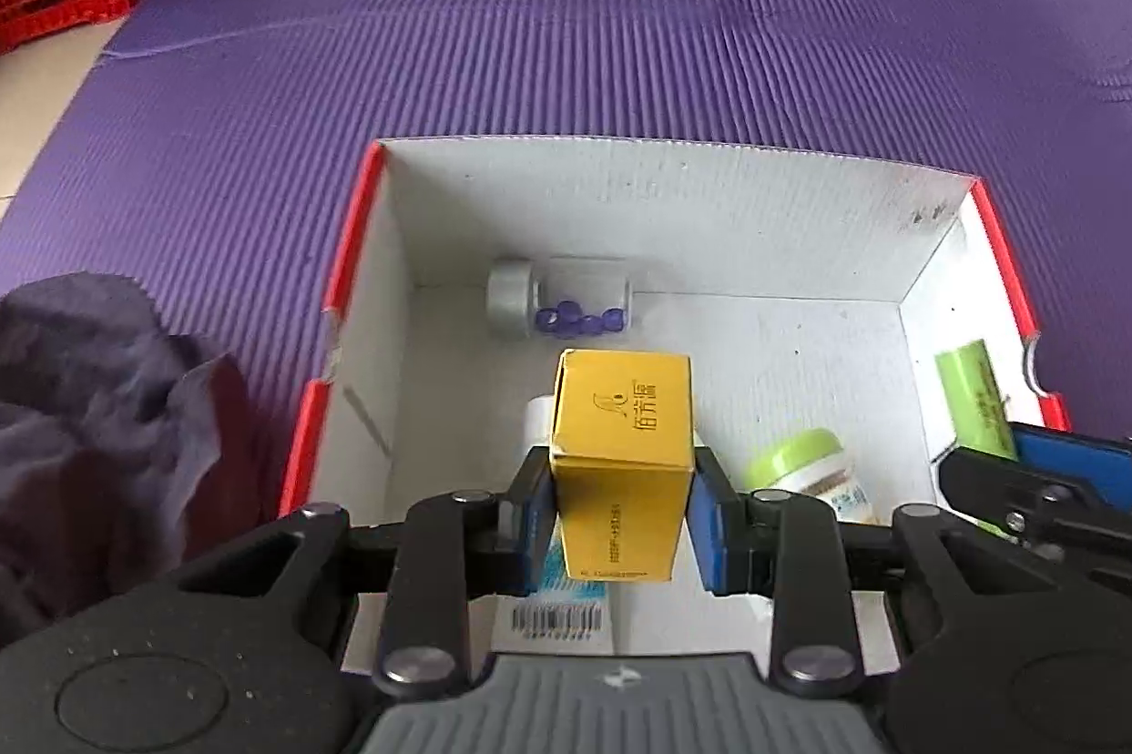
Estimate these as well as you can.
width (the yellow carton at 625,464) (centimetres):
2.7
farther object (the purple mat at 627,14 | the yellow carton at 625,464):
purple mat
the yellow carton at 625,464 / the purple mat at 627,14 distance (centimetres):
46.9
